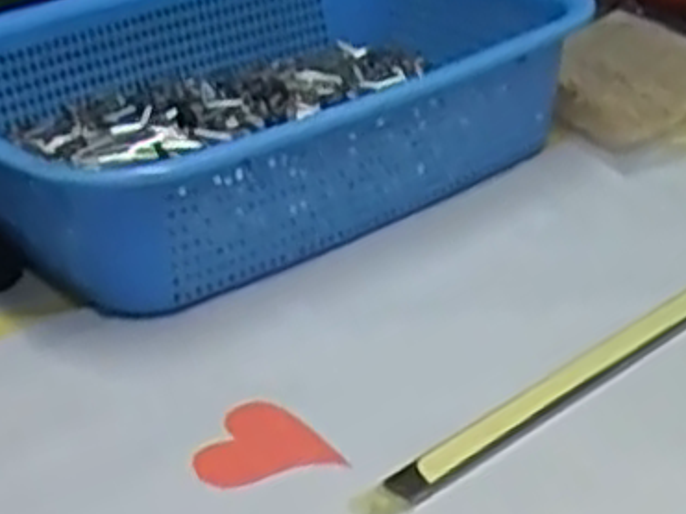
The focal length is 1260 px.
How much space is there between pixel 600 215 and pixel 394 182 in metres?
0.089

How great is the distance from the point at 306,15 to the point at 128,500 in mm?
355

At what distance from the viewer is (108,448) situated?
42.6cm

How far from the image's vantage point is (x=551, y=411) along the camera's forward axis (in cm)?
42.0

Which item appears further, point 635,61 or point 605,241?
point 635,61

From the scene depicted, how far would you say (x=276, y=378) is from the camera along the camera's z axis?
455mm

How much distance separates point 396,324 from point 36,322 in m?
0.145

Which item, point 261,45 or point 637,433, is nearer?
point 637,433

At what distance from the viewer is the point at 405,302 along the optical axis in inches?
19.34

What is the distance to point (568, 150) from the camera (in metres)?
0.591

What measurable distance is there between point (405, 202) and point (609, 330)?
0.121m

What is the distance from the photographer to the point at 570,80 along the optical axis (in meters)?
0.625

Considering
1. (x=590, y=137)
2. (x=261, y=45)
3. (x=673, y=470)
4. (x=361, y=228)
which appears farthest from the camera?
(x=261, y=45)

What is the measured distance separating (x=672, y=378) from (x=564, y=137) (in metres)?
0.194

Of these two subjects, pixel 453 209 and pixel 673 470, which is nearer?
pixel 673 470

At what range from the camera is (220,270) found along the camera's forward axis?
0.502m

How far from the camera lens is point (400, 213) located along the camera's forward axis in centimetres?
54.8

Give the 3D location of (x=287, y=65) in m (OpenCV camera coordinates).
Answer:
(-0.029, -0.102, 0.672)

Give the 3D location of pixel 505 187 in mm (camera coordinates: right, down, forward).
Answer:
(75, -32, 576)

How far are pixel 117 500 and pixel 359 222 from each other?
7.00 inches

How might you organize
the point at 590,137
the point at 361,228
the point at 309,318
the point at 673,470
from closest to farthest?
the point at 673,470, the point at 309,318, the point at 361,228, the point at 590,137

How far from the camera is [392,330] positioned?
0.473 metres

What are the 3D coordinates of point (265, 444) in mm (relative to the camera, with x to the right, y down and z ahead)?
(-26, 63, 423)
